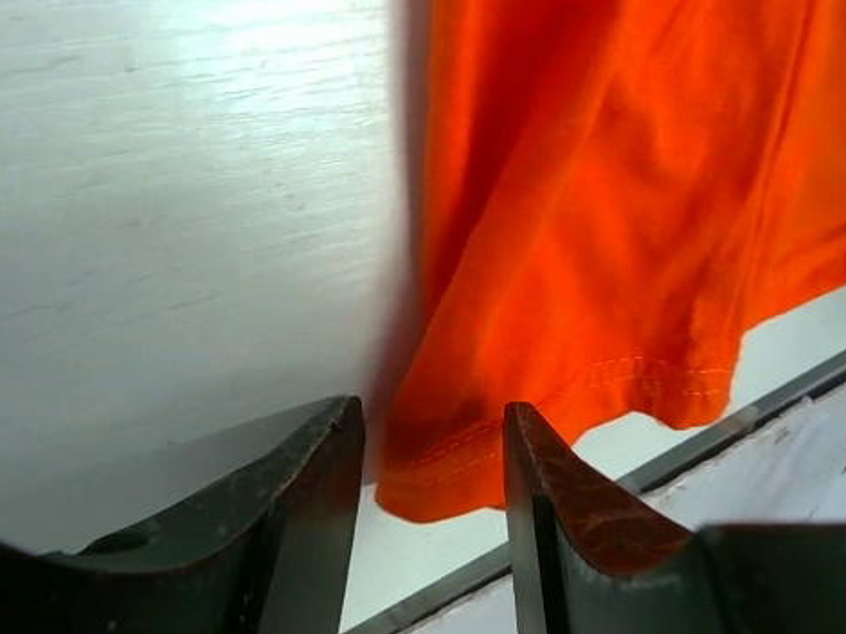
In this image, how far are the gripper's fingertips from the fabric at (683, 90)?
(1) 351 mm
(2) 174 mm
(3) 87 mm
3
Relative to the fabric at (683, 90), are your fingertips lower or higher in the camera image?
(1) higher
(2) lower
2
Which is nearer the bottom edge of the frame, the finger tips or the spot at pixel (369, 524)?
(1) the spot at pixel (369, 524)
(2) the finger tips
1
